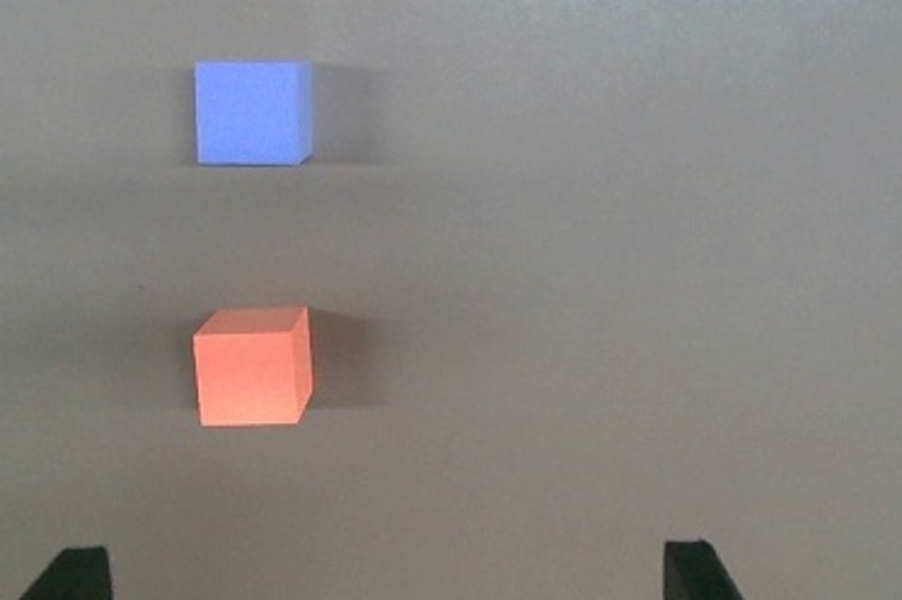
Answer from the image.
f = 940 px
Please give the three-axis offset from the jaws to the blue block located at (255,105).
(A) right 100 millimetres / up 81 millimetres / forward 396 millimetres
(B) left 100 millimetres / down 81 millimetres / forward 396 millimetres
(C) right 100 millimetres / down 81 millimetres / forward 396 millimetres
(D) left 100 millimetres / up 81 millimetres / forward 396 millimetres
D
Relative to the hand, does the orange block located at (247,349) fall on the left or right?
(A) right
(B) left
B
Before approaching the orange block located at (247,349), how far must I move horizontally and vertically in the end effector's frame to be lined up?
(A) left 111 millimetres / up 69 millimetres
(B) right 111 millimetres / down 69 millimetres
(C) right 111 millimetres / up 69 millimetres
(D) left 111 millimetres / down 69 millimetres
D
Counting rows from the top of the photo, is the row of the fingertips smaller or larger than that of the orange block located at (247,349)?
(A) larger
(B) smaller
A
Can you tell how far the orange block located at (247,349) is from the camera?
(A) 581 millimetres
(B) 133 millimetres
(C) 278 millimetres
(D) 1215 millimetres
A
